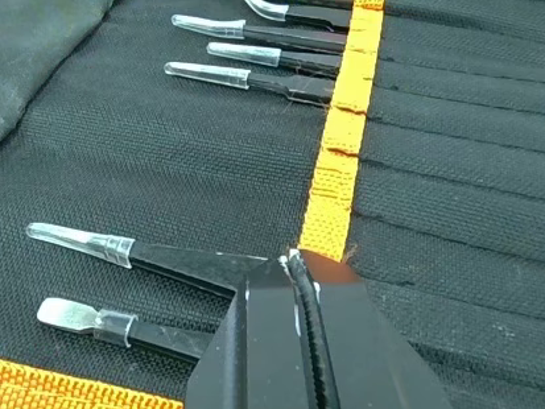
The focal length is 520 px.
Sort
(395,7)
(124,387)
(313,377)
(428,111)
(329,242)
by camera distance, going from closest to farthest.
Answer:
(313,377), (124,387), (329,242), (428,111), (395,7)

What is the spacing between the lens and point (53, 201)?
0.12m

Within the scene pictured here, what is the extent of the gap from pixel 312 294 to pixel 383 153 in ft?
0.20

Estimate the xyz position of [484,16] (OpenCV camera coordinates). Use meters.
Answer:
(0.070, -0.062, 0.178)

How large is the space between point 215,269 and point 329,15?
10.6 centimetres

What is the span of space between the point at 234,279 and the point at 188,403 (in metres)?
0.04

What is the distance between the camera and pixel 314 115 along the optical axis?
0.14 meters

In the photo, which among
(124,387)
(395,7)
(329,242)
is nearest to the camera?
(124,387)

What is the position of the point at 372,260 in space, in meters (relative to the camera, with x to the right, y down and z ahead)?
(0.022, 0.012, 0.113)

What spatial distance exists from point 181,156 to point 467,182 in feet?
0.23

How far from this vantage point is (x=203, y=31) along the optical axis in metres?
0.17

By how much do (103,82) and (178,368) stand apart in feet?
0.30

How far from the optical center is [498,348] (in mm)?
100

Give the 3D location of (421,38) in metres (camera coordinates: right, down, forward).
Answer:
(0.047, -0.052, 0.169)

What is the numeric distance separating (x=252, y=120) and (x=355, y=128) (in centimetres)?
2.7

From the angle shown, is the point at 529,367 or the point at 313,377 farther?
the point at 529,367

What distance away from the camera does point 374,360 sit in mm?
66

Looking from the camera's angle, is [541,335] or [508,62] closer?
[541,335]

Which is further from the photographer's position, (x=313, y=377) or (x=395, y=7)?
(x=395, y=7)

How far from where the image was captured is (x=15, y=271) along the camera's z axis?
4.25 inches

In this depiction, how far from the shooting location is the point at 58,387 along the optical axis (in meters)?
0.09

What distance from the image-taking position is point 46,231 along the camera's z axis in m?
0.11

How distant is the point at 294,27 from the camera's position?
0.577 feet
